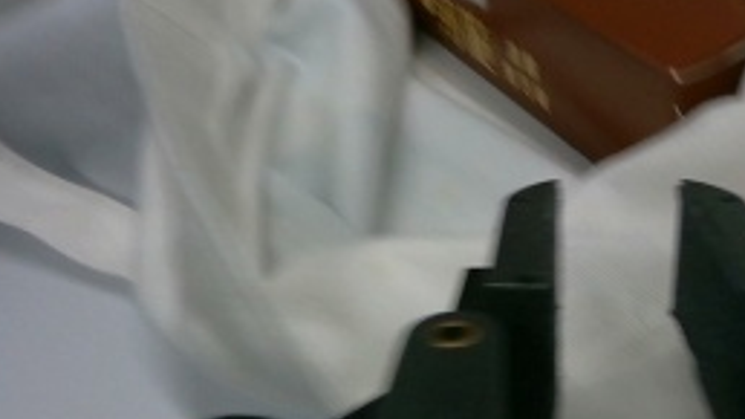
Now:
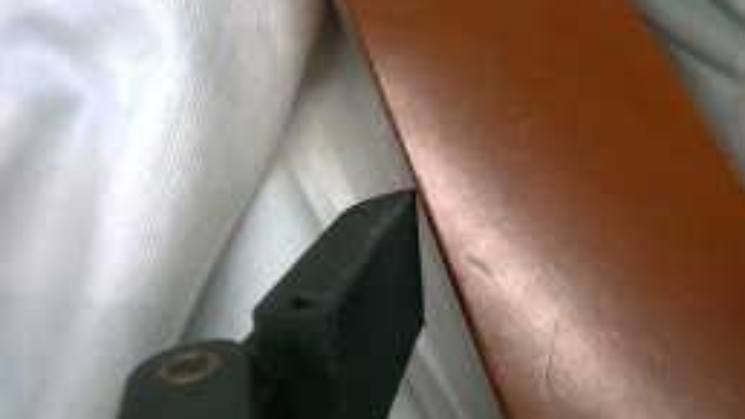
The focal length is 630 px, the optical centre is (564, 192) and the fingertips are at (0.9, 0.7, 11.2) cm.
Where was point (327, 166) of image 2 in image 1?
[440, 80]
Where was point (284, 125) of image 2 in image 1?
[411, 60]
